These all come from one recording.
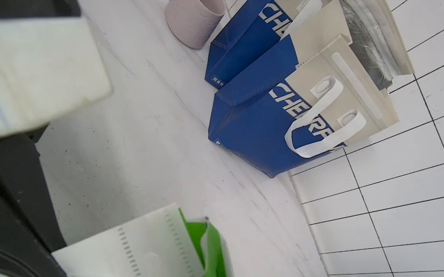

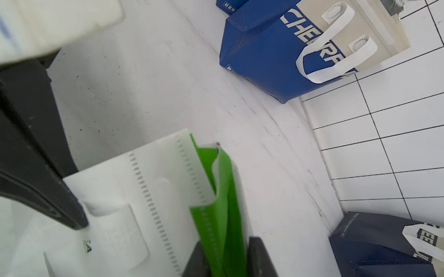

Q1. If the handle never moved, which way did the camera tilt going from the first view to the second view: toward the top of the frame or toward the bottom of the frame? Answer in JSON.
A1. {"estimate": "toward the bottom of the frame"}

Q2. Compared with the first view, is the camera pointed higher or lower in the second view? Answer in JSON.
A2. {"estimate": "lower"}

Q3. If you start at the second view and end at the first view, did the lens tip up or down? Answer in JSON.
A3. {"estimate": "up"}

